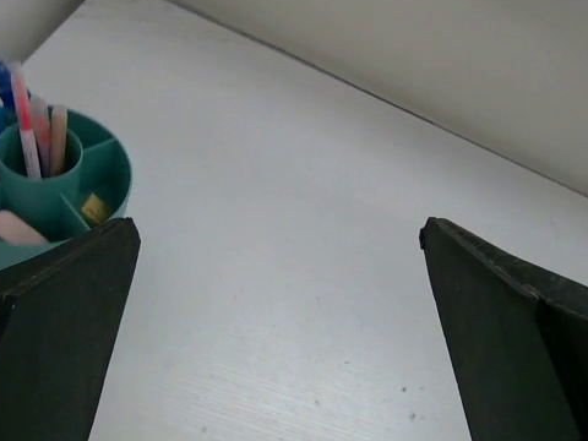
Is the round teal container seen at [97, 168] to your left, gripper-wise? Yes.
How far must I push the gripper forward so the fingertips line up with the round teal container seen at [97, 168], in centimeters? 20.3
